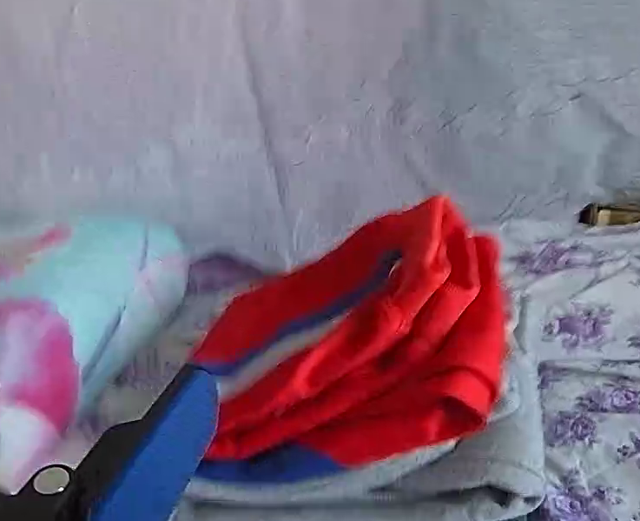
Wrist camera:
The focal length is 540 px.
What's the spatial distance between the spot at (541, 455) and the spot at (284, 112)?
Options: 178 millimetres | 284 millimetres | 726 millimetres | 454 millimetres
454 millimetres
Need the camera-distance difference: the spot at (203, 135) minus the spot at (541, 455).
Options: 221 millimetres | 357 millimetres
357 millimetres
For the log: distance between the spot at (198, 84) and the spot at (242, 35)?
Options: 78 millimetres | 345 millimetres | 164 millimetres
78 millimetres
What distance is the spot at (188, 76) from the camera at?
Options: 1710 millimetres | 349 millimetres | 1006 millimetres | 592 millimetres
592 millimetres
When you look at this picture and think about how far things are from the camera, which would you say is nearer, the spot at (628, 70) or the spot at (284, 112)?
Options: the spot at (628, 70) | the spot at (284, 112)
the spot at (628, 70)
